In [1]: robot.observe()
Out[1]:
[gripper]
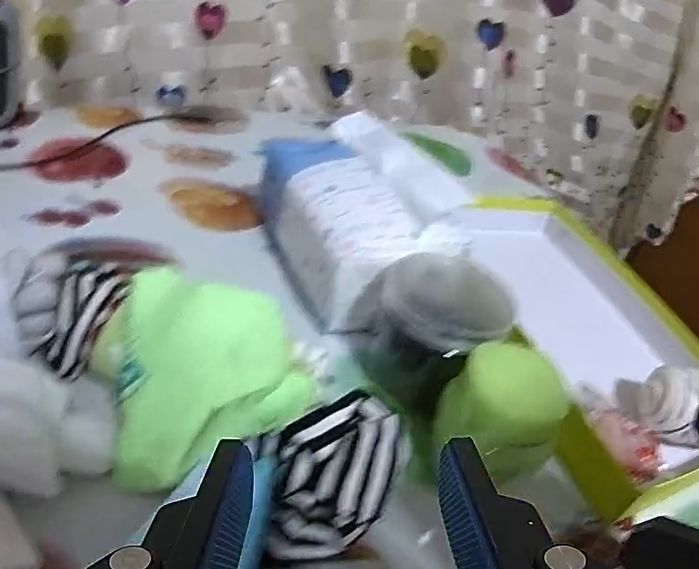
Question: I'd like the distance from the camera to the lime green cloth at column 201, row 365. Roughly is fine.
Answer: 9 in

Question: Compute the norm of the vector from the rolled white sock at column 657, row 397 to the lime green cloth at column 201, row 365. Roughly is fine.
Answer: 10 in

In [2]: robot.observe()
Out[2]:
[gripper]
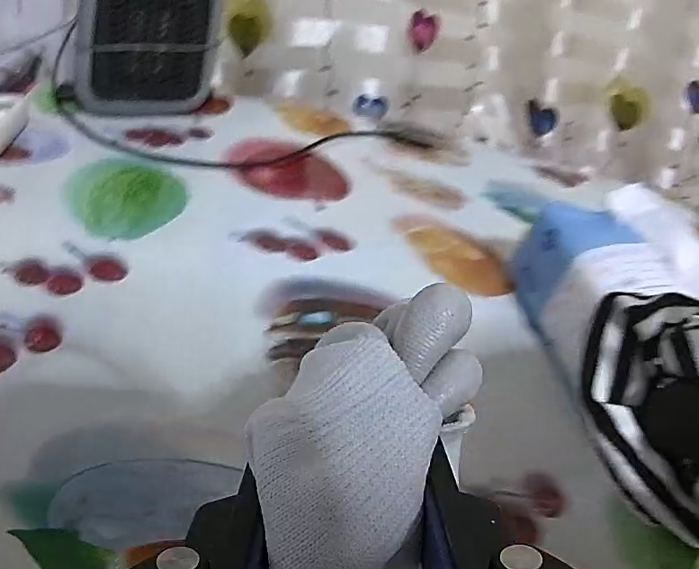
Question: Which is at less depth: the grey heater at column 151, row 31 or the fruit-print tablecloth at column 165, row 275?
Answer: The fruit-print tablecloth

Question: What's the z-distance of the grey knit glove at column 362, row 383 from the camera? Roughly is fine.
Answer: 4 in

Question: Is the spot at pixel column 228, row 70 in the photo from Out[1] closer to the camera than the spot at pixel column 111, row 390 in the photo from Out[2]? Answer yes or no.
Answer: No

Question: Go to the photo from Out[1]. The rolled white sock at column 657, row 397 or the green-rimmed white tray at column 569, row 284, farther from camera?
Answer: The green-rimmed white tray

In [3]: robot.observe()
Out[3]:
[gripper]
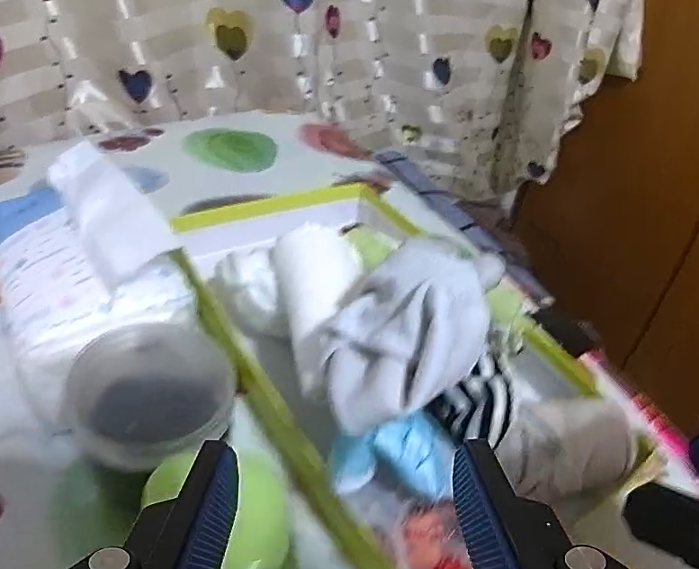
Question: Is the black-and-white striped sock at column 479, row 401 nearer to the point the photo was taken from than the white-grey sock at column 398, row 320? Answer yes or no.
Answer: No

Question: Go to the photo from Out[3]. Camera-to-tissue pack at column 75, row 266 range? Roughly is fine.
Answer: 9 in

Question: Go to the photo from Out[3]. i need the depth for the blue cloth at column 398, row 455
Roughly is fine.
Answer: 8 in

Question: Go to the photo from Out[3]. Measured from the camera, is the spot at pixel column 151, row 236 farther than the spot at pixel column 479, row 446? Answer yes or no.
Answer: Yes

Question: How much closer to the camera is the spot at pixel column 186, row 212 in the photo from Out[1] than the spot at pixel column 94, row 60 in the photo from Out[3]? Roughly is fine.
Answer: 8 in

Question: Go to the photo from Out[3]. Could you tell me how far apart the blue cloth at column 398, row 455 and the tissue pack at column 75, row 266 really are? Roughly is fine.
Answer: 6 in

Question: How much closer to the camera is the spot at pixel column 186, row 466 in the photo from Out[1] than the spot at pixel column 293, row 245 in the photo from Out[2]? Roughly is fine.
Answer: 5 in

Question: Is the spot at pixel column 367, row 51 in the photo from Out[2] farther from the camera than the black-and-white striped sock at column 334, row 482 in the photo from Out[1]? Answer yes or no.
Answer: Yes

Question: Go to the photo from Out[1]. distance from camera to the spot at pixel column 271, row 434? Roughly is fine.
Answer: 9 in

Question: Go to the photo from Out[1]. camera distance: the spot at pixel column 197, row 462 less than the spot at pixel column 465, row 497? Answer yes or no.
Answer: No

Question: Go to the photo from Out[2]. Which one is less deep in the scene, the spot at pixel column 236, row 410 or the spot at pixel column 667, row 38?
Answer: The spot at pixel column 236, row 410

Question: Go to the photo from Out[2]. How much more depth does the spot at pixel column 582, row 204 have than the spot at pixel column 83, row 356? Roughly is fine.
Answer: 11 in

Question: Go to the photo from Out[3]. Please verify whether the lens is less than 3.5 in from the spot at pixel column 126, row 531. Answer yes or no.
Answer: No

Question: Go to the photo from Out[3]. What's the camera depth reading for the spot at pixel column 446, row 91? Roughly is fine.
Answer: 34 in

